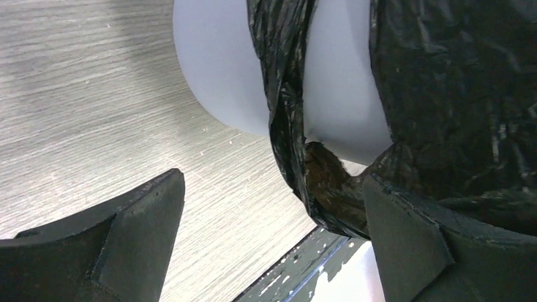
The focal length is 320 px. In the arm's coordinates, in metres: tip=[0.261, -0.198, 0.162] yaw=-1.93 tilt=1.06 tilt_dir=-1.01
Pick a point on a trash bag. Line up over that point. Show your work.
Trash bag: at (479, 37)
Where the gripper would land: (137, 147)
Gap right in the picture ≈ 0.012 m
Gap up in the picture ≈ 0.055 m
Picture right, in the arm's axes = (cos(yaw), sin(yaw)) = (cos(-1.93), sin(-1.93)) = (-0.352, -0.936)
Picture up, in the arm's axes = (-sin(yaw), cos(yaw)) = (0.936, -0.352)
Move = gap right · picture right + gap up · picture up = 0.012 · (-0.352, -0.936) + 0.055 · (0.936, -0.352) = (0.047, -0.031) m
Target = tip + move = (0.261, -0.198) + (0.047, -0.031) = (0.308, -0.229) m
Distance to move = √(0.047² + (-0.031)²) = 0.056 m
Lined up before moving (within 0.02 m)? 0.056 ≥ 0.02, so no
